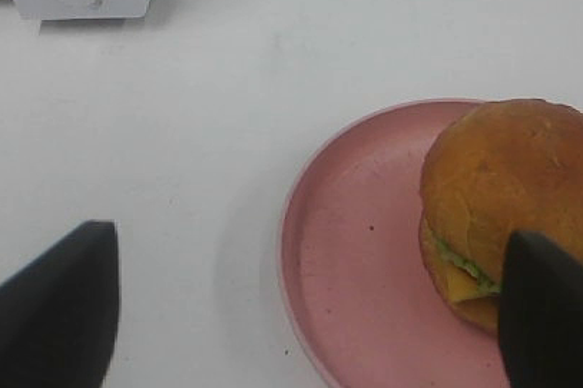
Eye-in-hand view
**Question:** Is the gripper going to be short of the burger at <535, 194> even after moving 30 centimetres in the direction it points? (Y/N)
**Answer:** N

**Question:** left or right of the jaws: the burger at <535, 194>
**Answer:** right

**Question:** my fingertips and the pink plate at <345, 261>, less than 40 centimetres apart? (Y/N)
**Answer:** Y

